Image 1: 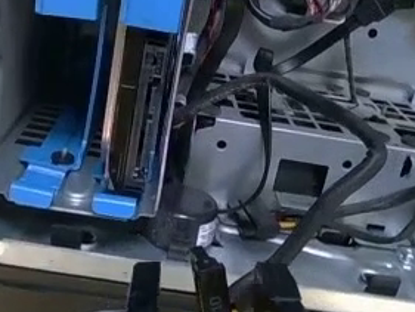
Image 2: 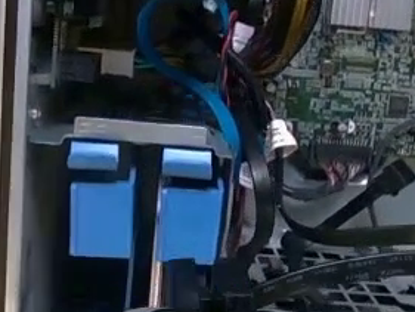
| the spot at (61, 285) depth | 29.0cm |
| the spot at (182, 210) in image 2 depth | 19.9cm |
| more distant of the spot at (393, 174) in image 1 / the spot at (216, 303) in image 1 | The spot at (393, 174) in image 1 |
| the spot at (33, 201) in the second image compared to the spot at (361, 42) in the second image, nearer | The spot at (33, 201) in the second image |
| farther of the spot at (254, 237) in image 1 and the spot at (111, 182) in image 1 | The spot at (254, 237) in image 1 |
